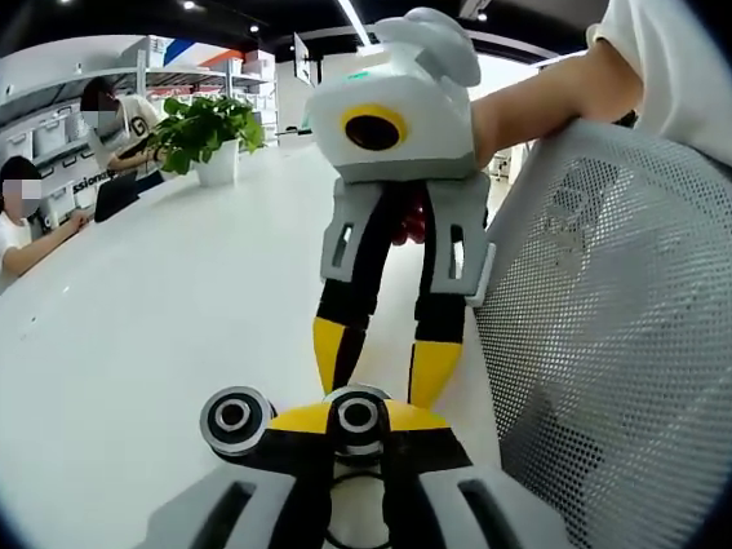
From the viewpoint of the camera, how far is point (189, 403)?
135 millimetres

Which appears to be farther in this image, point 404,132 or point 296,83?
point 296,83

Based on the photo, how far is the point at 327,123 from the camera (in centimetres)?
10.2

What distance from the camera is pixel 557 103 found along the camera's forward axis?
0.530 feet

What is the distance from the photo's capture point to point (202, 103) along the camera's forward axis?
0.562m

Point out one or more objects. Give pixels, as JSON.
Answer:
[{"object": "thin black rubber ring", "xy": [363, 534]}]

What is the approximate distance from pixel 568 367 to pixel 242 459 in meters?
0.189

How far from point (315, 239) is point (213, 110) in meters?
0.597

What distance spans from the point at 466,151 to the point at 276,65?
6.571 metres

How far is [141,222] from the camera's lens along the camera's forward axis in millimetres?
472

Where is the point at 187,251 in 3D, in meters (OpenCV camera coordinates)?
(-0.250, -0.034, 0.323)

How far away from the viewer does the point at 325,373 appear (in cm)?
14.3

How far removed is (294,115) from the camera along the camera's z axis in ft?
16.015

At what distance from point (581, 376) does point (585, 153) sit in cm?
17.5

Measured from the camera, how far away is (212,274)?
26.9 cm

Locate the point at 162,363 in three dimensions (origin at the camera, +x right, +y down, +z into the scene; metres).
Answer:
(-0.158, 0.068, 0.159)

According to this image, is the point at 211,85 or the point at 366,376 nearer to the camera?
the point at 366,376
